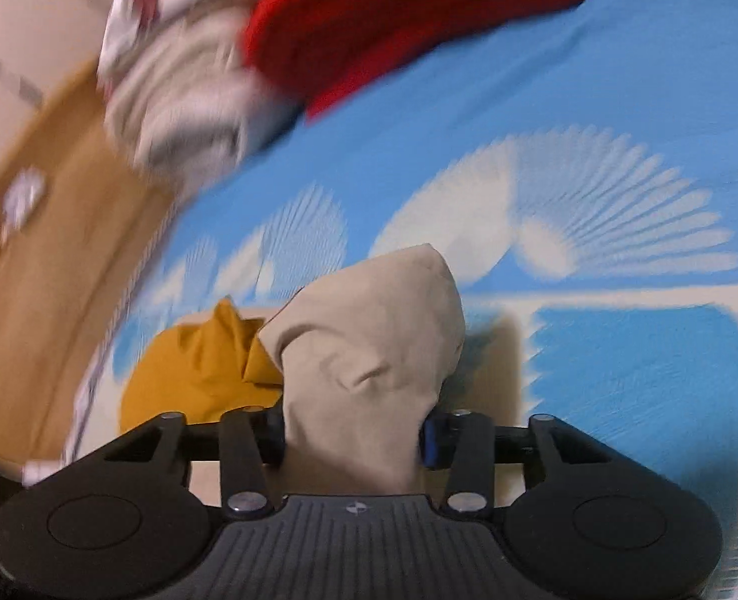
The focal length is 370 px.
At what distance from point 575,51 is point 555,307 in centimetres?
29.3

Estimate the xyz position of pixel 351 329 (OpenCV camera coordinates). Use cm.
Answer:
(-0.6, 0.9, 11.6)

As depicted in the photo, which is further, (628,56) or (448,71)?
(448,71)

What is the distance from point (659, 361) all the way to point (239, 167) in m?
0.789

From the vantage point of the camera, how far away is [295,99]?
0.653 meters

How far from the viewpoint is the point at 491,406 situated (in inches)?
7.05

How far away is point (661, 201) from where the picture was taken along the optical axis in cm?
16.5

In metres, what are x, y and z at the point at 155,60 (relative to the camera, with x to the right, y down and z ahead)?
(-0.469, -0.534, 0.599)

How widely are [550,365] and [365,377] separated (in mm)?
113

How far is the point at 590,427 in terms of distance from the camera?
0.467 feet

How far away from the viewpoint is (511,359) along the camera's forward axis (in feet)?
0.613

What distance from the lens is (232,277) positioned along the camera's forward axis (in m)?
0.475

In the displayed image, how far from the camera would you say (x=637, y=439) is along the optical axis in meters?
0.124

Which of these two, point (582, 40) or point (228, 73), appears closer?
point (582, 40)

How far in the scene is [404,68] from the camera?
49.4cm

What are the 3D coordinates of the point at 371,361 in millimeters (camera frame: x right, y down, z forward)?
(1, 18, 110)

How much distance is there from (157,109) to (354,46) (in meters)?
0.533

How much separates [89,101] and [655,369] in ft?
4.597

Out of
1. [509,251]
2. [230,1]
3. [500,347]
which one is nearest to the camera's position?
[500,347]

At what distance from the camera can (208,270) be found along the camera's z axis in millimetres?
553

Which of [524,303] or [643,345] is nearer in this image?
[643,345]

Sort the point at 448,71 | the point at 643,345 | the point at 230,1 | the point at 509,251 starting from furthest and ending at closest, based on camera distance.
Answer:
the point at 230,1, the point at 448,71, the point at 509,251, the point at 643,345

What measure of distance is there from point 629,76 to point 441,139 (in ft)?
0.647
